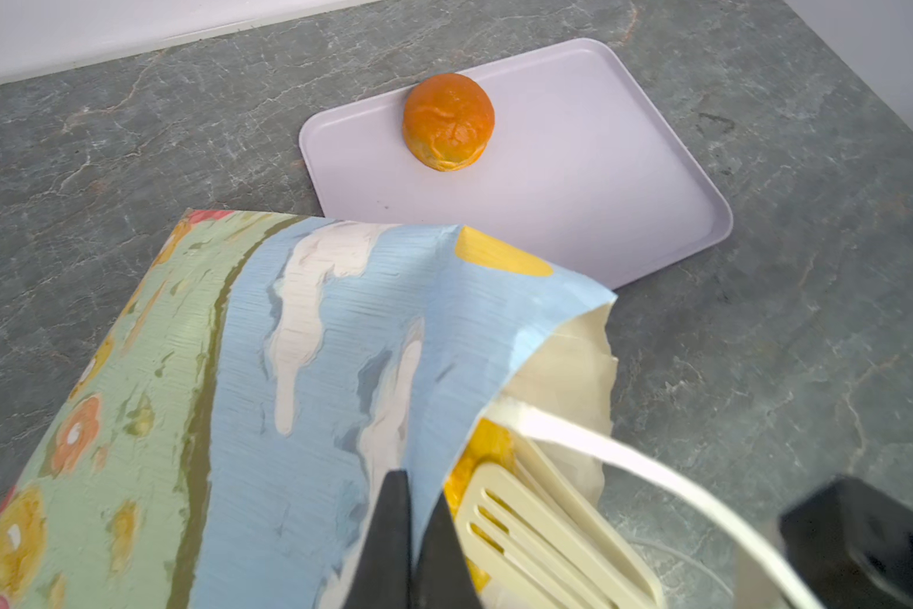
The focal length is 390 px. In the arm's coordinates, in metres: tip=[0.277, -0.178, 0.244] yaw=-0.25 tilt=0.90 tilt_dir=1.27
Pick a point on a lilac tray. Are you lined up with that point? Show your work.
Lilac tray: at (588, 185)
Where the gripper would land if lowered straight down: (381, 477)
Offset right in the image ≈ 0.210 m
Offset up in the image ≈ 0.249 m
Image right, in the arm's axes = (cos(yaw), sin(yaw)) = (cos(-0.25), sin(-0.25)) = (0.969, -0.247)
Image up, in the arm's axes = (-sin(yaw), cos(yaw)) = (0.247, 0.969)
Move = offset right × image right + offset up × image up = 0.210 × (0.969, -0.247) + 0.249 × (0.247, 0.969) = (0.265, 0.189) m
New position = tip + move = (0.277, -0.178) + (0.265, 0.189) = (0.542, 0.011) m
Length of the move = √(0.265² + 0.189²) = 0.325 m
Lined up (within 0.02 m)? 0.325 ≥ 0.02, so no
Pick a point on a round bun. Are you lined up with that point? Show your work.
Round bun: at (448, 108)
Where the gripper would land if lowered straight down: (381, 477)
Offset right in the image ≈ 0.059 m
Offset up in the image ≈ 0.294 m
Image right, in the arm's axes = (cos(yaw), sin(yaw)) = (cos(-0.25), sin(-0.25)) = (0.969, -0.247)
Image up, in the arm's axes = (-sin(yaw), cos(yaw)) = (0.247, 0.969)
Move = offset right × image right + offset up × image up = 0.059 × (0.969, -0.247) + 0.294 × (0.247, 0.969) = (0.130, 0.270) m
New position = tip + move = (0.277, -0.178) + (0.130, 0.270) = (0.407, 0.092) m
Length of the move = √(0.130² + 0.270²) = 0.300 m
Lined up (within 0.02 m)? 0.300 ≥ 0.02, so no
